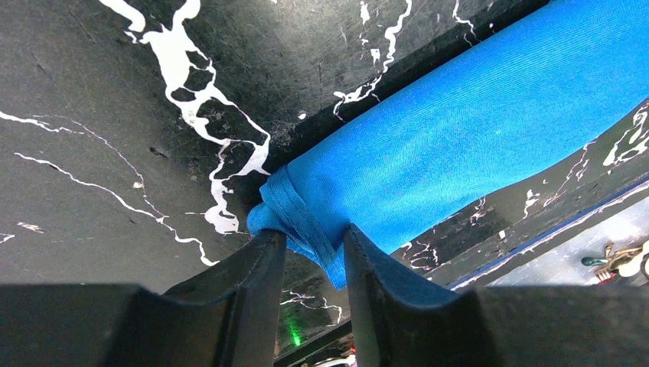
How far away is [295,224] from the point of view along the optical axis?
12.4cm

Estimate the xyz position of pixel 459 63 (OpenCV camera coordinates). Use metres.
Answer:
(0.048, -0.042, 0.111)

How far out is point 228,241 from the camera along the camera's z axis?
0.497ft

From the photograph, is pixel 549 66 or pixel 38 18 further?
pixel 549 66

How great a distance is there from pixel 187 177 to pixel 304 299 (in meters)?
0.14

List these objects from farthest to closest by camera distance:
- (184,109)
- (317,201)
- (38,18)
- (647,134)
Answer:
(647,134) > (317,201) > (184,109) > (38,18)

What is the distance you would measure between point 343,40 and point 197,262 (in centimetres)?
11.6

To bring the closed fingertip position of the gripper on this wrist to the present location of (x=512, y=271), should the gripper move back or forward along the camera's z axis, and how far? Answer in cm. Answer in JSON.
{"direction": "forward", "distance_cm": 21.6}

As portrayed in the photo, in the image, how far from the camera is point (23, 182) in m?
0.10

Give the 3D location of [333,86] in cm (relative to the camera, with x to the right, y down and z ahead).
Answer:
(0.5, -3.4, 11.2)

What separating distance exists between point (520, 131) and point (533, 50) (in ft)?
0.11

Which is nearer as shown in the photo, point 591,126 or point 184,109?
point 184,109

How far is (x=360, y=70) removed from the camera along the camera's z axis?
0.11m

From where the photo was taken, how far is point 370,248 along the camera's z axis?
0.352 feet

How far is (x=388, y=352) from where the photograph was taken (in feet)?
0.22

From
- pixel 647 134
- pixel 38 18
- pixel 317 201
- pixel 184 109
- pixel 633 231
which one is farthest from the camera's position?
pixel 633 231

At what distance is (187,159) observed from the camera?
4.43 inches

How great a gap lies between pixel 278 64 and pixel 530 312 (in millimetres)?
90

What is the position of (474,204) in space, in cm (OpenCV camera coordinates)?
(10.1, 1.2, 21.4)

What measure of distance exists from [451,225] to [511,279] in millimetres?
237

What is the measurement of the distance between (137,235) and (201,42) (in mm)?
82

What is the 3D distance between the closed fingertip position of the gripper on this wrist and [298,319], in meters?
0.13

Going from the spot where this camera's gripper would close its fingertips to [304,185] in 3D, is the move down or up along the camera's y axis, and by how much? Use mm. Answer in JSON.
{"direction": "up", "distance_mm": 18}

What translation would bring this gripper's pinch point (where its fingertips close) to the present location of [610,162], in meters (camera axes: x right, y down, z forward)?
(0.221, -0.036, 0.095)

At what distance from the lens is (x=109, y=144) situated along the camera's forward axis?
9.9 cm

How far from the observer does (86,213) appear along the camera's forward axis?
11.3 centimetres

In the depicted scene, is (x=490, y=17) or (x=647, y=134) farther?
(x=647, y=134)
